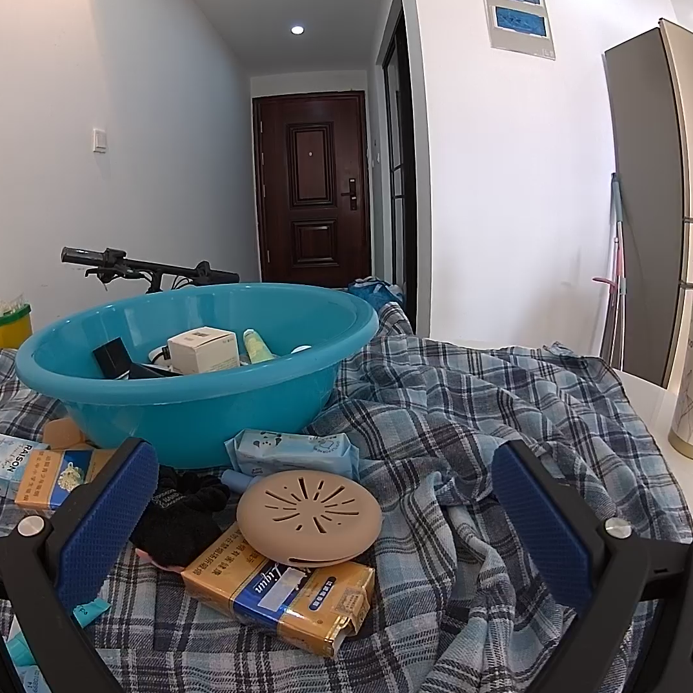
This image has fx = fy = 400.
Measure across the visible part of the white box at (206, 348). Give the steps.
Physical span ≈ 7.8 cm
Opposite edges: (170, 355), (237, 344)
Span in the image = √((237 - 170)² + (355 - 344)²) = 68 px
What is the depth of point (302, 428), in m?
0.31
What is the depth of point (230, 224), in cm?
316.4
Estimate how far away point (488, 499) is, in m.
0.23
